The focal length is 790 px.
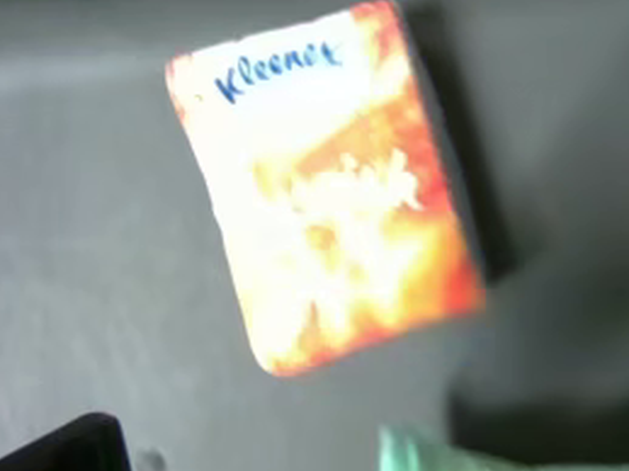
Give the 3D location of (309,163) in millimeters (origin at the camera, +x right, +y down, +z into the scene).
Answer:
(0, -16, 179)

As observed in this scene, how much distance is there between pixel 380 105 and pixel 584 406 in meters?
0.090

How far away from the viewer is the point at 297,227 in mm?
180

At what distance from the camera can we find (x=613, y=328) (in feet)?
0.617

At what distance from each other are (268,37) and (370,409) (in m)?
0.092

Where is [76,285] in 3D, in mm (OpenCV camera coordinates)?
(-56, 12, 211)

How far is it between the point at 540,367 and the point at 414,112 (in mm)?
71

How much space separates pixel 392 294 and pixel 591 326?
54mm

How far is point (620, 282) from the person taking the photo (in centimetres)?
18.8

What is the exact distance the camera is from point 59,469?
9.4 cm

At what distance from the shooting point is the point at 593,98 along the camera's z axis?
18.7cm

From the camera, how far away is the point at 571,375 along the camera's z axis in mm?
190

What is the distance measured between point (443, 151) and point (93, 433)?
104 mm

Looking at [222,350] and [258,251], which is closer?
[258,251]

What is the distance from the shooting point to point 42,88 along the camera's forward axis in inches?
8.24

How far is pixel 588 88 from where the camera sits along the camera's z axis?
187 mm

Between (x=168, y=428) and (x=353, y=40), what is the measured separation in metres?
0.105

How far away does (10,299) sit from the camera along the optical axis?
8.42 inches

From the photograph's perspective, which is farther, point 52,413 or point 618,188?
point 52,413

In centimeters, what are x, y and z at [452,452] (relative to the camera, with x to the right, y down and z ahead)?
(3.2, 5.0, 18.1)

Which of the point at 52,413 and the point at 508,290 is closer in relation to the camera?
the point at 508,290
